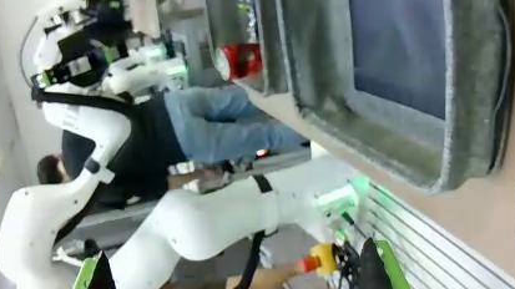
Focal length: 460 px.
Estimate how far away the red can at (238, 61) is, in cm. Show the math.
Real size ≈ 4.8 cm
Edge pixels: (236, 45), (240, 77)
Size in the image = √((240 − 236)² + (77 − 45)²) = 32 px
Distance from the camera = focal length × real size ÷ size in the image = 460 × 4.8 ÷ 32 = 69.0 cm
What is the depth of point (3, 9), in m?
5.291
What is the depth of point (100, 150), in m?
0.857
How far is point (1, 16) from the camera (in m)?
5.307
